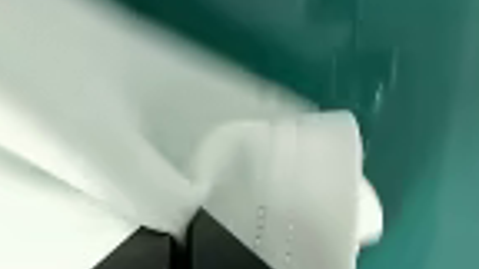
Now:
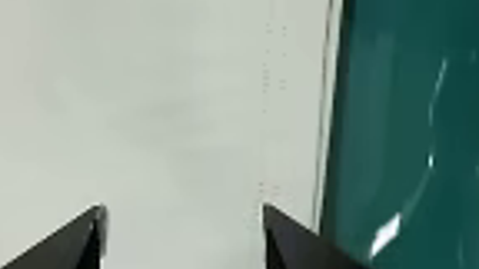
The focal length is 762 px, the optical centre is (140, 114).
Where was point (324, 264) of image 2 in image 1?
on the gripper
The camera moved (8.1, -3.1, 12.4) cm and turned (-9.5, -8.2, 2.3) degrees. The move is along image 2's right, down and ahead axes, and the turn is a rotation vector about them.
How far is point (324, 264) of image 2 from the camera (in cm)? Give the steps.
Match in image 1: it moves with the camera, so can't triangulate
Depth by eye ~ 13.6 cm
